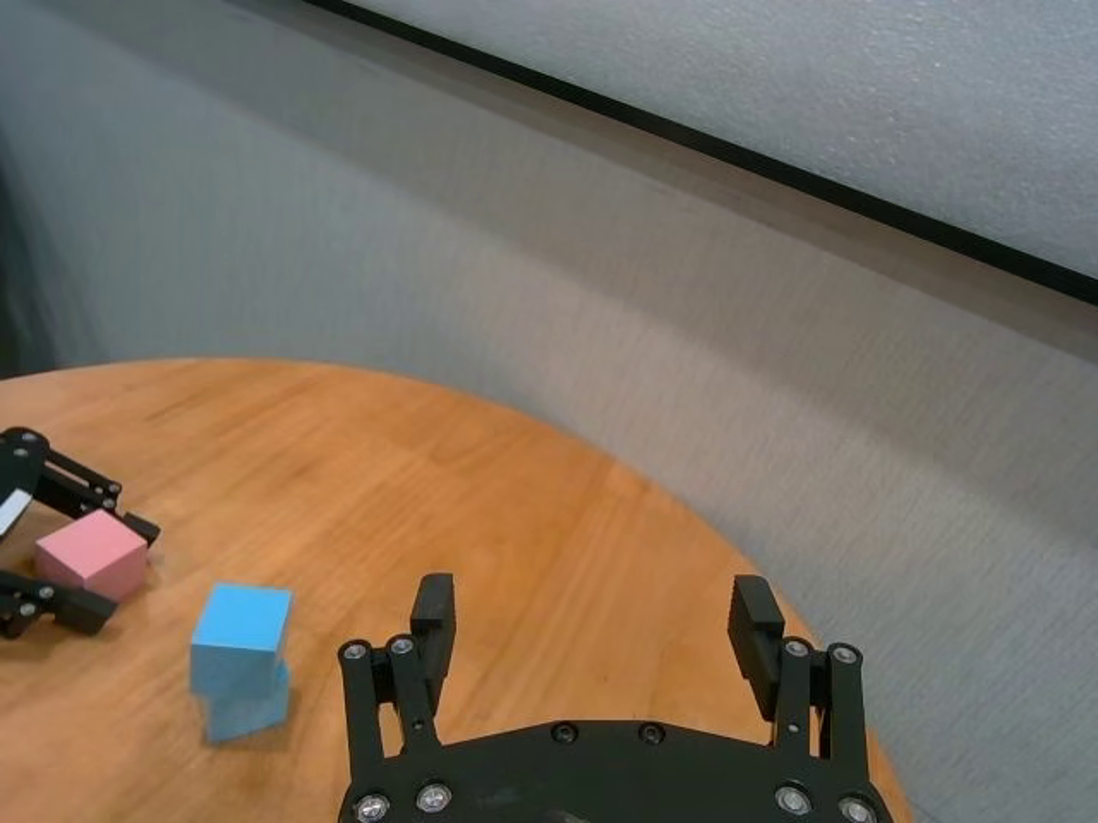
**Question:** Set the gripper width for the light blue block seen at (237, 638): how wide is it?
**Answer:** 3.2 centimeters

**Question:** Along the viewing direction, how far away is the light blue block seen at (237, 638)?
**Answer:** 24.8 centimeters

**Question:** What depth does the camera see the pink block seen at (96, 556) at?
**Answer:** 29.7 centimeters

